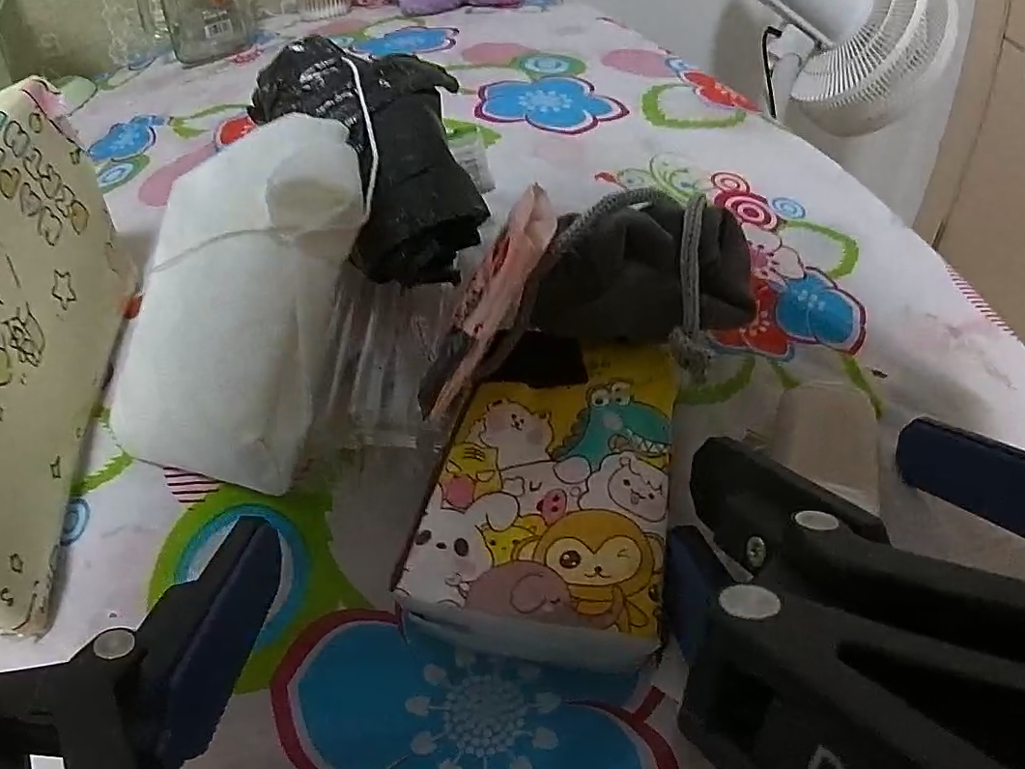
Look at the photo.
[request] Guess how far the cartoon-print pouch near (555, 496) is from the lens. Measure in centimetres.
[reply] The depth is 11.4 cm.
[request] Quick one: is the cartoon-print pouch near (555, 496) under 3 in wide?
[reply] yes
